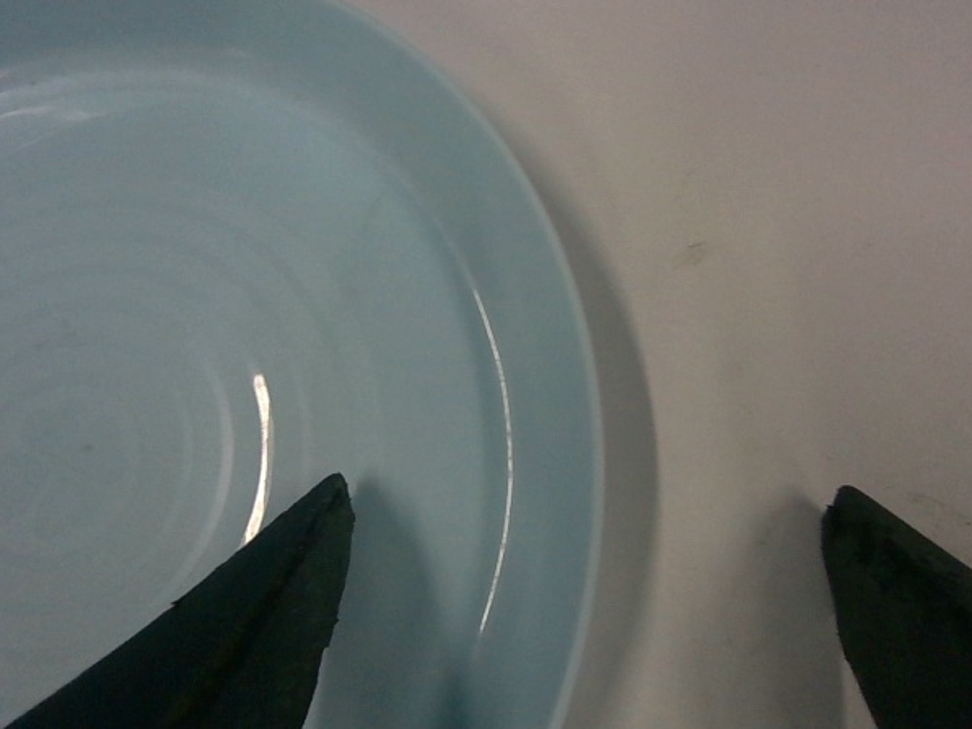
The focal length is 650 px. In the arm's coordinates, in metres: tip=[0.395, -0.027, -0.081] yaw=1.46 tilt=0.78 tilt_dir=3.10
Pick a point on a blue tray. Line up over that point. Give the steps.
Blue tray: at (205, 323)
Going straight down, the gripper lands at: (581, 499)
Gap right in the image: about -0.066 m
Gap up in the image: about 0.030 m
Image right, in the arm's axes = (cos(yaw), sin(yaw)) = (cos(1.46), sin(1.46)) = (0.111, 0.994)
Image up, in the arm's axes = (-sin(yaw), cos(yaw)) = (-0.994, 0.111)
Move = gap right * image right + gap up * image up = -0.066 * (0.111, 0.994) + 0.030 * (-0.994, 0.111) = (-0.037, -0.062) m
Goal = tip + move = (0.395, -0.027) + (-0.037, -0.062) = (0.358, -0.089) m
Length of the move = sqrt((-0.037)^2 + (-0.062)^2) = 0.072 m
Lined up to begin with (within 0.02 m)? 0.072 >= 0.02, so no
